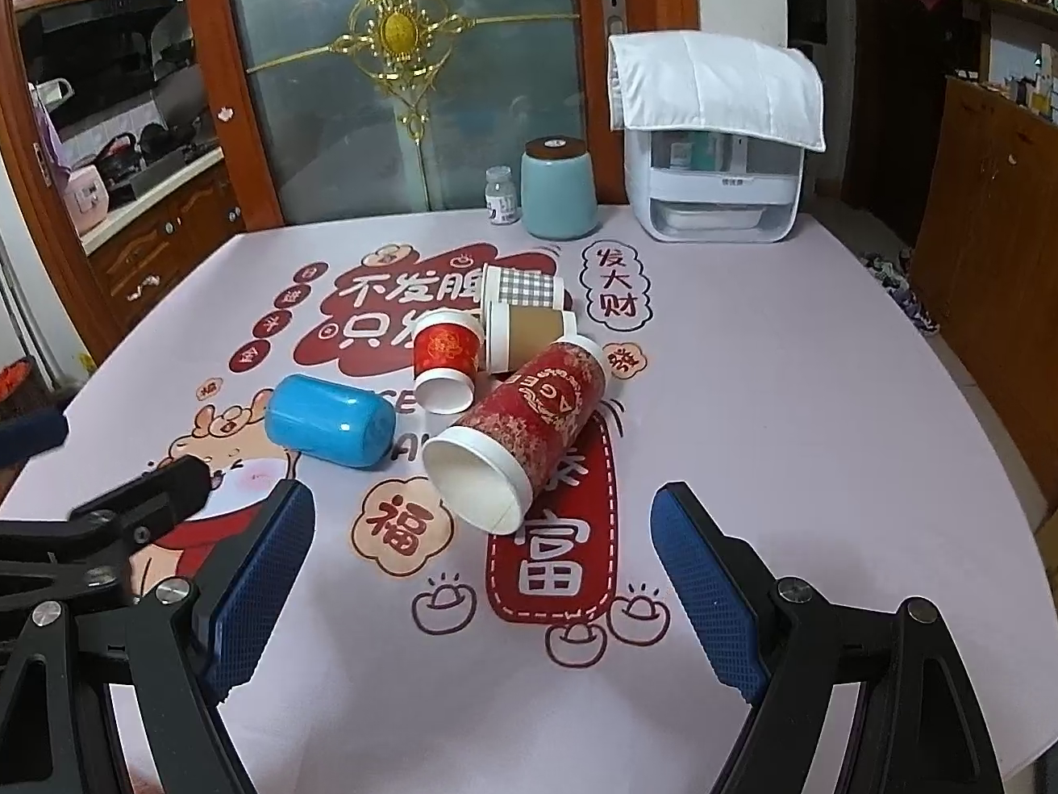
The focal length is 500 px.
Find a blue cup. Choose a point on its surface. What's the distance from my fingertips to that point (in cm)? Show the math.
Where the fingertips would meet: pixel (486, 497), depth ≈ 12.9 cm
Blue cup: pixel (332, 421), depth ≈ 39.9 cm
Ahead = object depth - fingertip depth = 39.9 - 12.9 = 27.0 cm
Right of the fingertips ≈ -12.6 cm
Down from the fingertips ≈ 1.4 cm
Total distance = √(ahead² + right² + down²) = √(27.0² + (-12.6)² + 1.4²) = 29.8 cm
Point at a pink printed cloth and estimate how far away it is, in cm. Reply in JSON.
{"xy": [784, 453], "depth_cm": 37.4}
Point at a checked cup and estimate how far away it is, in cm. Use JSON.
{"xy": [522, 288], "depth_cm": 51.4}
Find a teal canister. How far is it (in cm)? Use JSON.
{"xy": [558, 191], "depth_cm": 67.2}
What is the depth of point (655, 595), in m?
0.301
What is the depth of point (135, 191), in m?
1.428
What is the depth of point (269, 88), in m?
0.777
